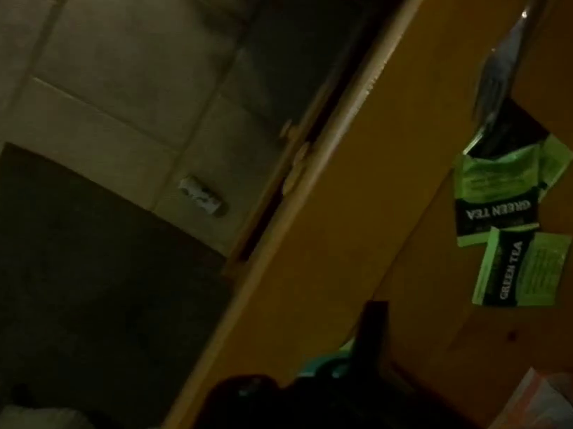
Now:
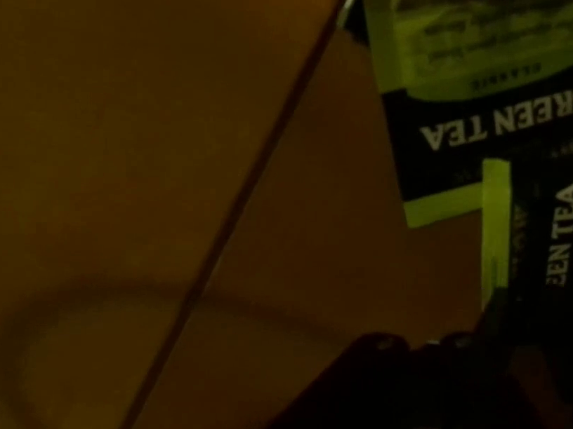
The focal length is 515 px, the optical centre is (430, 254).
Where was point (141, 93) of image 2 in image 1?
[388, 194]
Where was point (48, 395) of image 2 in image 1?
[338, 301]
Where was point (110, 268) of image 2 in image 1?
[368, 253]
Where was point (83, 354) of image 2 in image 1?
[353, 285]
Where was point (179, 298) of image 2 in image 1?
[388, 265]
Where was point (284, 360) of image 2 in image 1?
[421, 292]
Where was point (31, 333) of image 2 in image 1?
[338, 276]
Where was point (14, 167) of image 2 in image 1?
[346, 218]
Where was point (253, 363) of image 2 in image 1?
[410, 292]
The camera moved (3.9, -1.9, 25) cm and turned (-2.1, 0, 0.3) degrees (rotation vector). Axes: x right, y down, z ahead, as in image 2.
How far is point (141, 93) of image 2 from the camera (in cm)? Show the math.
Match in image 1: (388, 194)
Lens distortion: small
With the camera's turn undone = (388, 194) rotated by (2.1, 0, -0.3) degrees = (387, 175)
Shift in x = 387 - 141 = 246 px
Pixels from centre = 387 - 430 = -43 px
Depth = (focal length * move right - pixels from centre * move ahead) / shift = (515 * 3.9 - (-43) * 25) / 246 = (2008.5 - (-1075)) / 246 = 3083.5 / 246 = 12.5 cm
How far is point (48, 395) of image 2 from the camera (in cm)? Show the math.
Match in image 1: (338, 301)
Lens distortion: small
With the camera's turn undone = (338, 301) rotated by (2.1, 0, -0.3) degrees = (338, 283)
Shift in x = 338 - 48 = 290 px
Pixels from centre = 338 - 430 = -92 px
Depth = (focal length * move right - pixels from centre * move ahead) / shift = (515 * 3.9 - (-92) * 25) / 290 = (2008.5 - (-2300)) / 290 = 4308.5 / 290 = 14.9 cm
